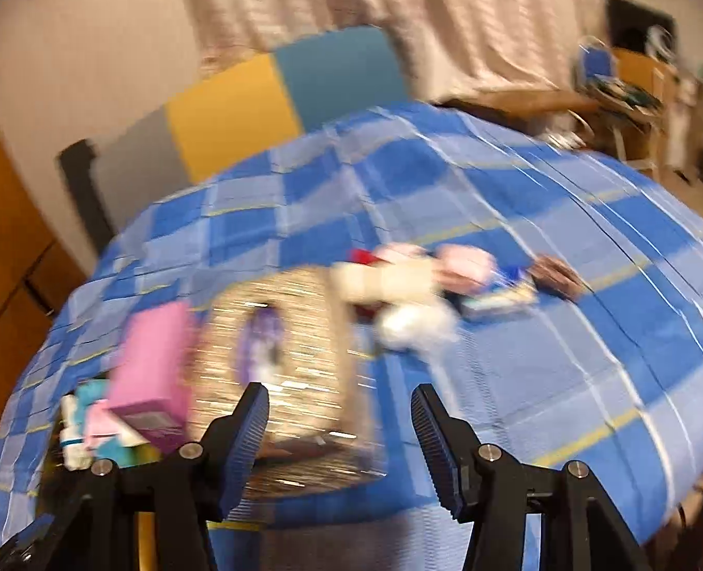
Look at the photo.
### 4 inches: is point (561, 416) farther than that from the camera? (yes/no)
yes

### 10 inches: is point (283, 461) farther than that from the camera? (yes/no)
no

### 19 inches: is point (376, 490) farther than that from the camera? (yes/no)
no

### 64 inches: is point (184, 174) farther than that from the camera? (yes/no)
no

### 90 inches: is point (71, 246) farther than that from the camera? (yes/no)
no

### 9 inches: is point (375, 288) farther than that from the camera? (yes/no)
yes

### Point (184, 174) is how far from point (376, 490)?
40.0 inches

